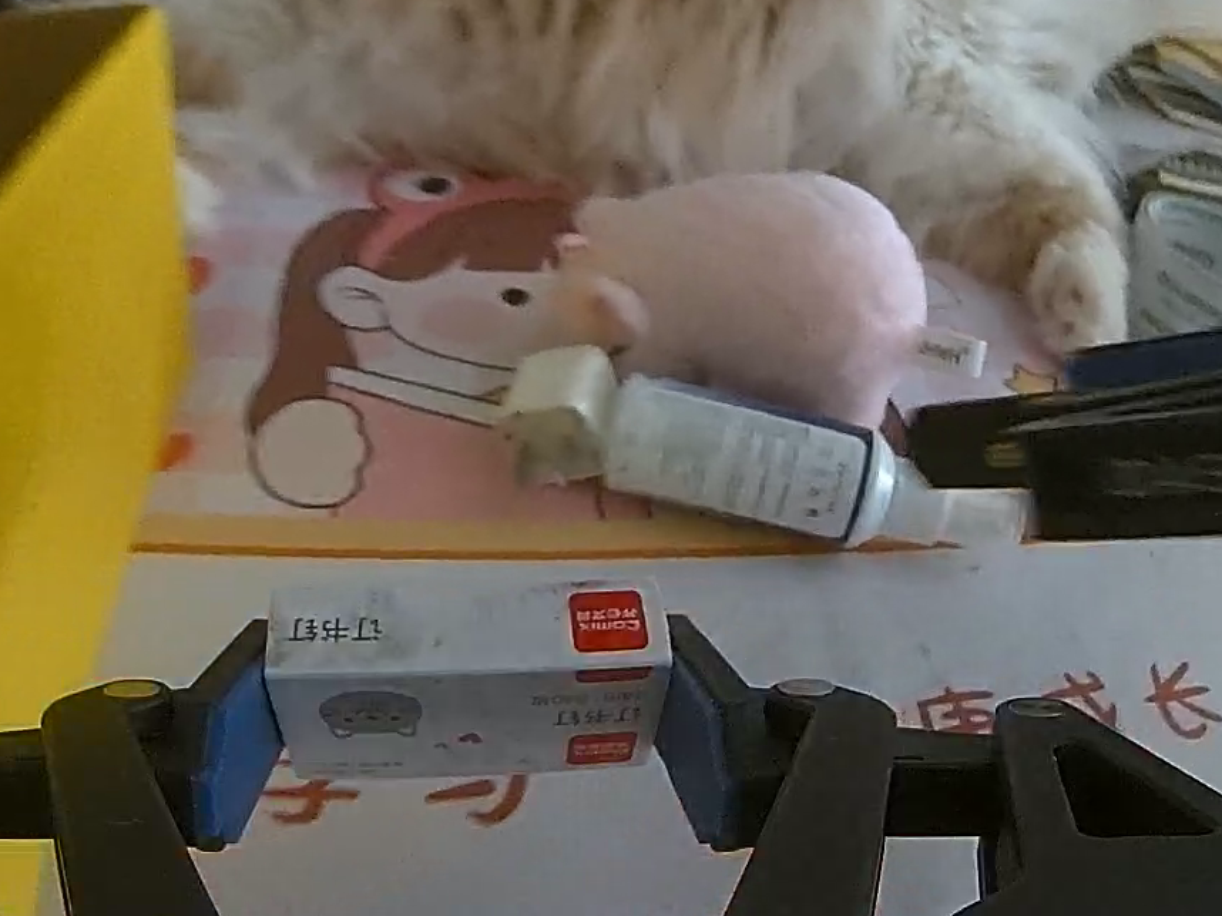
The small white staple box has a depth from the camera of 4.5 inches.
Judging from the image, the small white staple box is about 1.8 inches long.
